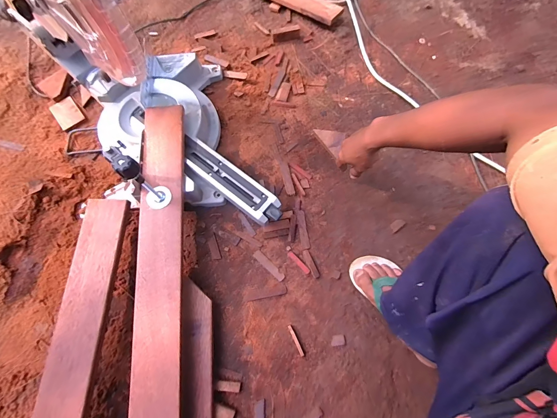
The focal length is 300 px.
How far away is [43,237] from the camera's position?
2.310 feet

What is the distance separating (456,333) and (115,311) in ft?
2.12

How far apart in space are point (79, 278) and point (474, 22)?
1.31 m

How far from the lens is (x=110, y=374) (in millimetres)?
614

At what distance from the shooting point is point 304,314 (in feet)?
2.14

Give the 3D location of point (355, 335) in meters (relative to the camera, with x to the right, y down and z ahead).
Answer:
(0.161, 0.266, 0.623)

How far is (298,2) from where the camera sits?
917 millimetres

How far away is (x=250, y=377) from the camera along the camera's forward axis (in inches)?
24.07

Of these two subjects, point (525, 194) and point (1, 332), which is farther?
point (1, 332)

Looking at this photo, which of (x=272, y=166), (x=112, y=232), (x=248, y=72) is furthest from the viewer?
(x=248, y=72)

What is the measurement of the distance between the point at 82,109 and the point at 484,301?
989mm

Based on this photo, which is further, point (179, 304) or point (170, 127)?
point (170, 127)

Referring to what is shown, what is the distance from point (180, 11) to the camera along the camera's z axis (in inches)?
37.68

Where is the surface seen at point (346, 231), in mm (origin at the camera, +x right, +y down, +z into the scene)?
(160, 52, 704)

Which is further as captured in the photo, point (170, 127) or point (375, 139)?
point (170, 127)

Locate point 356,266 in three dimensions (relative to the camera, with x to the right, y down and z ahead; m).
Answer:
(0.173, 0.128, 0.660)

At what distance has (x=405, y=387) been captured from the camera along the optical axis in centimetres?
59.3

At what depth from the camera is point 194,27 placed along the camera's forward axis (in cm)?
93.7

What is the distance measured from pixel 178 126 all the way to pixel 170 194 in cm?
16.6

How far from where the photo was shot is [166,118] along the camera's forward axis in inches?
26.83

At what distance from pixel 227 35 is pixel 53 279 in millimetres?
814

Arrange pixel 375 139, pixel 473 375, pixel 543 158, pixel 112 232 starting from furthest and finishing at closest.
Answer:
pixel 112 232 → pixel 375 139 → pixel 473 375 → pixel 543 158

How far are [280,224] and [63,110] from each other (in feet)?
2.23
